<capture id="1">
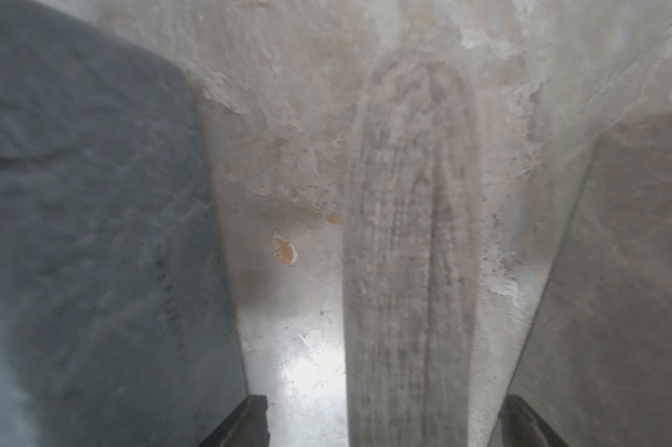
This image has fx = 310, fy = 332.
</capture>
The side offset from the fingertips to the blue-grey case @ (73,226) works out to 2.4 in left.
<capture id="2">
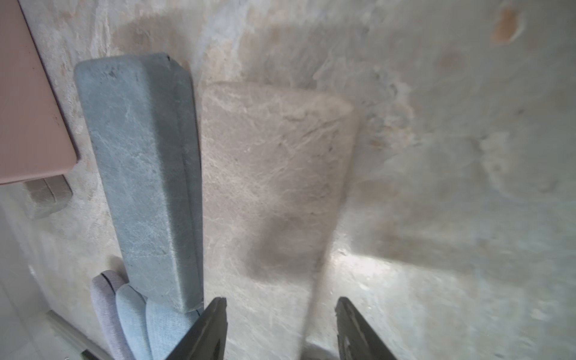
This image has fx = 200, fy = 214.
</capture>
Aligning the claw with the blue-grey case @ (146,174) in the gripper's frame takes 3.4 in left and 1.5 in up.
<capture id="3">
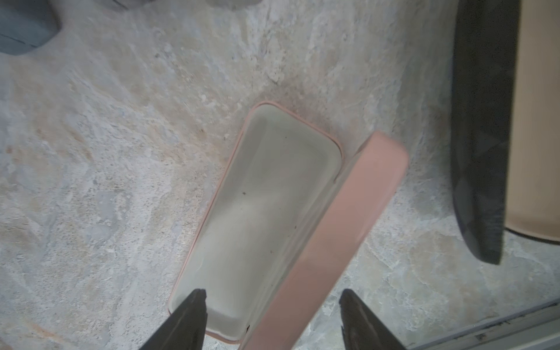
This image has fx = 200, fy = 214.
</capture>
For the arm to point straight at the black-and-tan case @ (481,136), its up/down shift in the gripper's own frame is 2.6 in up.
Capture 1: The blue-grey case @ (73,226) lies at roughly 2.4 in from the camera.
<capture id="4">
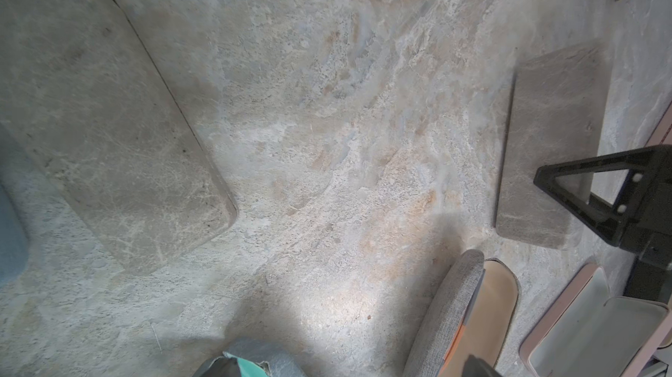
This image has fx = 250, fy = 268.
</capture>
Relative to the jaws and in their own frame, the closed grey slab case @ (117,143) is 4.8 in left, 2.5 in up and 2.8 in forward.
